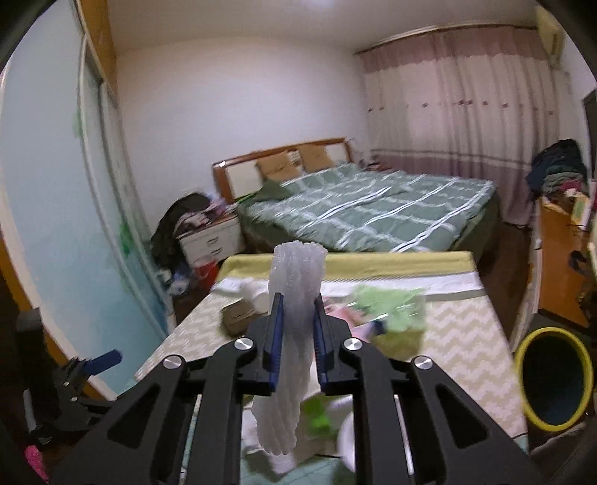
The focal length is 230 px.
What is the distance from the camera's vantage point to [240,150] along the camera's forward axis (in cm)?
244.2

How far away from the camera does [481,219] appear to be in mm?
1127

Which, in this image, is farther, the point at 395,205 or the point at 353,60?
the point at 353,60

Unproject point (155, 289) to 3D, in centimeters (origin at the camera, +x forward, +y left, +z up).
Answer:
(155.9, 112.2, -36.5)

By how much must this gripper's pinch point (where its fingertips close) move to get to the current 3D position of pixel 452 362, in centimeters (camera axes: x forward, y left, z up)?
(11.0, -22.4, -13.3)

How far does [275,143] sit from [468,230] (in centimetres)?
234.5

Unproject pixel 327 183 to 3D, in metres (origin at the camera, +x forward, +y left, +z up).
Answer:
(2.454, -0.342, 0.664)

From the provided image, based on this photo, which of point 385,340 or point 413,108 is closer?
point 385,340

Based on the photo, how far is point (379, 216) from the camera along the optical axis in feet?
4.16

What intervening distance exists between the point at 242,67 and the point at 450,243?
112.28 inches

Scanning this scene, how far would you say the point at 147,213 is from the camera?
6.802ft

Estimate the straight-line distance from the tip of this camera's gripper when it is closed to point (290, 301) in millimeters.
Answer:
19

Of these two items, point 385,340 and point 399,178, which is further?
point 399,178

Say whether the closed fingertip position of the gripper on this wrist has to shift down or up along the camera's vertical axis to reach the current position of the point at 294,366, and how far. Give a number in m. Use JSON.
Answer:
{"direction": "down", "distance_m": 0.028}

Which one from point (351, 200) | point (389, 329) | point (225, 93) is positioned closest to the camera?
point (389, 329)

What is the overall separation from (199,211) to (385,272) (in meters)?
1.97

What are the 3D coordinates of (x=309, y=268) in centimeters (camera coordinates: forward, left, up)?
(11.6, -0.7, -1.3)

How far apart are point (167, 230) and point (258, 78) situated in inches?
82.69

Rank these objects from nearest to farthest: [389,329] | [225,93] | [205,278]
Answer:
[389,329]
[205,278]
[225,93]

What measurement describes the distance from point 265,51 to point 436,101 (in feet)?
7.82

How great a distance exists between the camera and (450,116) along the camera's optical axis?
216.5 cm

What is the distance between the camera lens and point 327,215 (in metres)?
1.41

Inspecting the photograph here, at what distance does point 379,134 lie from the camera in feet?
10.60

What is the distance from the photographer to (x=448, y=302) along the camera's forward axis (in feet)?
1.14

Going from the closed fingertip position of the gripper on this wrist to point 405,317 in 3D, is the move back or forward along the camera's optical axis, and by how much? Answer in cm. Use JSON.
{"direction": "forward", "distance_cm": 17.6}

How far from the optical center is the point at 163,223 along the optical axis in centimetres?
199.3

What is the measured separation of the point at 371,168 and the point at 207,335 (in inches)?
134.93
